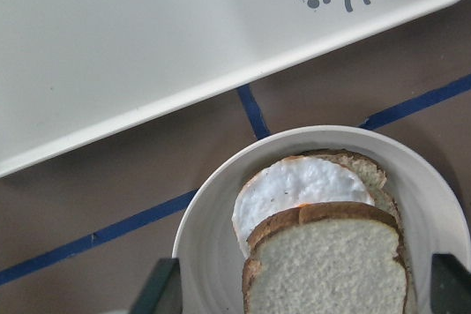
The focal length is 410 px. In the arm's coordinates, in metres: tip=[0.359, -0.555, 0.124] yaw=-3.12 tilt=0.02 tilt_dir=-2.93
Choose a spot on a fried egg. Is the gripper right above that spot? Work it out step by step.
Fried egg: at (287, 187)
Where the gripper would land: (288, 190)
Error right in the image: about 0.000 m
Error up in the image: about 0.002 m
Image right, in the arm's axes = (cos(yaw), sin(yaw)) = (cos(-3.12), sin(-3.12)) = (-1.000, -0.022)
Image up, in the arm's axes = (-sin(yaw), cos(yaw)) = (0.022, -1.000)
Move = error right * image right + error up * image up = 0.000 * (-1.000, -0.022) + 0.002 * (0.022, -1.000) = (0.000, -0.002) m
Goal = tip + move = (0.359, -0.555) + (0.000, -0.002) = (0.359, -0.557) m
Length of the move = sqrt(0.000^2 + (-0.002)^2) = 0.002 m
Lined up (within 0.02 m)? 0.002 < 0.02, so yes
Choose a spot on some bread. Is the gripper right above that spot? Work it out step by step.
Bread: at (328, 271)
Where the gripper would land: (288, 190)
Error right in the image: about 0.023 m
Error up in the image: about -0.046 m
Image right, in the arm's axes = (cos(yaw), sin(yaw)) = (cos(-3.12), sin(-3.12)) = (-1.000, -0.022)
Image up, in the arm's axes = (-sin(yaw), cos(yaw)) = (0.022, -1.000)
Move = error right * image right + error up * image up = 0.023 * (-1.000, -0.022) + (-0.046) * (0.022, -1.000) = (-0.024, 0.045) m
Goal = tip + move = (0.359, -0.555) + (-0.024, 0.045) = (0.335, -0.510) m
Length of the move = sqrt((-0.024)^2 + 0.045^2) = 0.051 m
Lined up (within 0.02 m)? 0.051 >= 0.02, so no
